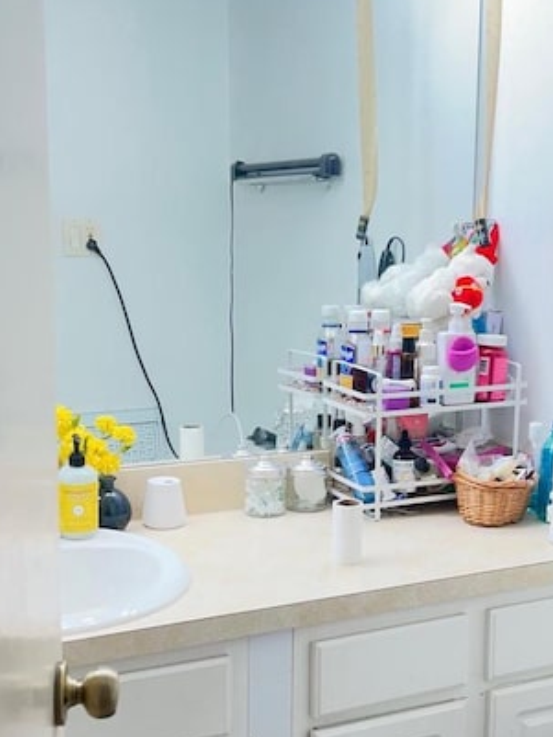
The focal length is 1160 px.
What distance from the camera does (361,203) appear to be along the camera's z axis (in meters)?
2.47

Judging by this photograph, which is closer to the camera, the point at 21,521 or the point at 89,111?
the point at 21,521

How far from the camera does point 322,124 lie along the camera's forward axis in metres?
2.42

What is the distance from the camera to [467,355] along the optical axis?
2.32 meters

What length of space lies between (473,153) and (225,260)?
605 millimetres

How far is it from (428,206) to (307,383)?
1.59 feet

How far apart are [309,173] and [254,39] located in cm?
28

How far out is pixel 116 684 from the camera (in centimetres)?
106

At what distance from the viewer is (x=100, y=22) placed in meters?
2.17

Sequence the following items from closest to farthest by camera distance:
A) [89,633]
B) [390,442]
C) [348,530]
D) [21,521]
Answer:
[21,521], [89,633], [348,530], [390,442]

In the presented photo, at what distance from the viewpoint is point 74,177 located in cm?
219

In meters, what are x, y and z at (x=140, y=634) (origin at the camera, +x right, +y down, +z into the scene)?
(-0.20, 0.40, 1.72)

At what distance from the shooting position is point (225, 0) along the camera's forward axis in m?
2.26

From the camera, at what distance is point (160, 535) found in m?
2.19

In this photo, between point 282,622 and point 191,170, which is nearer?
point 282,622

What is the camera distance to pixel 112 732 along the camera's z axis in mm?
1748

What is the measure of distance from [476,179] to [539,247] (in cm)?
24

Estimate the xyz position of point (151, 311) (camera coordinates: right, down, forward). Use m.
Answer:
(-0.24, -0.11, 2.29)

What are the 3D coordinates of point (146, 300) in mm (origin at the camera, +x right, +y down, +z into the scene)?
(-248, -129, 2282)

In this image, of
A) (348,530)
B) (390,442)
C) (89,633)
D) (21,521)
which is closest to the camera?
(21,521)

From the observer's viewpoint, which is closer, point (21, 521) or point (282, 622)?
point (21, 521)

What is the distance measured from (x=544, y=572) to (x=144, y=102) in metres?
1.14

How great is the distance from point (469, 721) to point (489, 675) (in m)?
0.09
